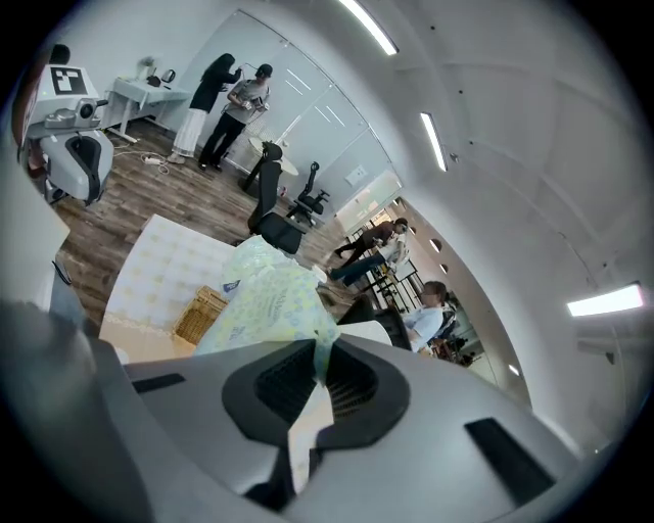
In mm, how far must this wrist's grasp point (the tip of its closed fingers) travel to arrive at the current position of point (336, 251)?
3563

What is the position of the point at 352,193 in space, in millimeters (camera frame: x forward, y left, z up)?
(3708, -706, 1635)

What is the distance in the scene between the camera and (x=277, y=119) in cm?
212.3

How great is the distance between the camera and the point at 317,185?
3326mm

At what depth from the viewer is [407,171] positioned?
339.4 centimetres

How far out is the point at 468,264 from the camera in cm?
236.3

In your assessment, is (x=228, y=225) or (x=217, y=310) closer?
(x=217, y=310)

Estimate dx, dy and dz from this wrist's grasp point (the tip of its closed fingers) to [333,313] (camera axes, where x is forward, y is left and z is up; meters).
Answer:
(2.144, -0.151, -0.775)

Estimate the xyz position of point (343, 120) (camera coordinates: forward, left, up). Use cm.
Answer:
(235.9, -37.8, 263.8)

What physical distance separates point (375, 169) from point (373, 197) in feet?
2.726

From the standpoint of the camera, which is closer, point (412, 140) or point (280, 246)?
point (280, 246)

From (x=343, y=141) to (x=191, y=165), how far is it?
2768mm

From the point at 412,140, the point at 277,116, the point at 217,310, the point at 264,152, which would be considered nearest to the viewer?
the point at 217,310

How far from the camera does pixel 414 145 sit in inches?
112.86

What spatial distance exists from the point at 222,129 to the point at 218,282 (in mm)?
2458

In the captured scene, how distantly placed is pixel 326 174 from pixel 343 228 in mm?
1850

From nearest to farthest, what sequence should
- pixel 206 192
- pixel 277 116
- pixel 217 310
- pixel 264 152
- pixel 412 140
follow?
pixel 217 310 < pixel 264 152 < pixel 206 192 < pixel 277 116 < pixel 412 140

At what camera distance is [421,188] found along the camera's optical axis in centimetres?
356.8

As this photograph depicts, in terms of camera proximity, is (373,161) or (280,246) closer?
(280,246)

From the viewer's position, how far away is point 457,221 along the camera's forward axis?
2.720 metres

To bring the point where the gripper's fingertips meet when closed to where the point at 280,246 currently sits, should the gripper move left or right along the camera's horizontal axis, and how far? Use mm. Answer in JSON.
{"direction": "left", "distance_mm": 427}

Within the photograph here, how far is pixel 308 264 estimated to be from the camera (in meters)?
2.502

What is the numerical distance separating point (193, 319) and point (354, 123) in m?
3.636

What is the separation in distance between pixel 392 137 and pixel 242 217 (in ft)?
11.276

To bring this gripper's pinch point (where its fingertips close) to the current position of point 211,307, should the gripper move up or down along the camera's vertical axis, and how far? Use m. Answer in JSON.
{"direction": "down", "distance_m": 0.090}

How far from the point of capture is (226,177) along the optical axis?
218.7cm

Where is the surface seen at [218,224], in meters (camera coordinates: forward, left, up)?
(1.606, 1.253, 0.403)
